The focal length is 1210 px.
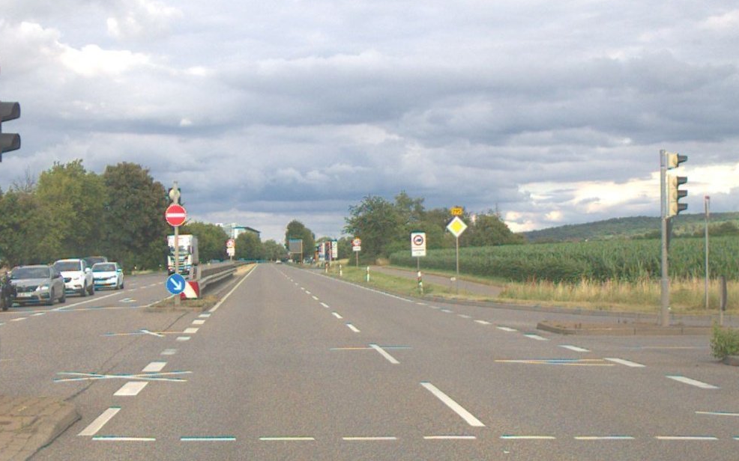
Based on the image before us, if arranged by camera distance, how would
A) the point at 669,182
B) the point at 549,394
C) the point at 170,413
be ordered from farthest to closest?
the point at 669,182
the point at 549,394
the point at 170,413

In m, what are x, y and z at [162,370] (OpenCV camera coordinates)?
(-2.90, 1.88, 16.76)

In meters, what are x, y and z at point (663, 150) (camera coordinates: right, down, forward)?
(6.42, -1.68, 27.07)

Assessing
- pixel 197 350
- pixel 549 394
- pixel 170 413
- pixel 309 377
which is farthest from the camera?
pixel 197 350

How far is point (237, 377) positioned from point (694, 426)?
6.40 meters

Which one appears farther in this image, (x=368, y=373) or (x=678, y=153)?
(x=678, y=153)

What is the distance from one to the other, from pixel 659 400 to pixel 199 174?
2349cm

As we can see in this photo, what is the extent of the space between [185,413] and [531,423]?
11.2ft

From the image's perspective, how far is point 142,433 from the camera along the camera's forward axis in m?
10.6

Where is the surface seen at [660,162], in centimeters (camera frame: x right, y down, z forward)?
(635, -143, 2703)

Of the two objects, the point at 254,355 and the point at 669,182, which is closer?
the point at 254,355

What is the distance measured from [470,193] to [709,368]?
29173 millimetres

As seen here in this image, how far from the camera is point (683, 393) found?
48.0 ft

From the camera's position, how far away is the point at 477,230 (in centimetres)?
4689

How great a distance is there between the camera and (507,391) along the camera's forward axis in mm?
14497

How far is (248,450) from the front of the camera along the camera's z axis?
32.3 ft

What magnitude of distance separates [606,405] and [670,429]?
1.75 meters

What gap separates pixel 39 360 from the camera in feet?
60.5

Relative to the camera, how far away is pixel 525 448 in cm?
985

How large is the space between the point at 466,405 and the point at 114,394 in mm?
4027

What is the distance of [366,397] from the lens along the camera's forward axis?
13.6m

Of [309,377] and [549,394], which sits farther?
[309,377]

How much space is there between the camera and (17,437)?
9.79 meters
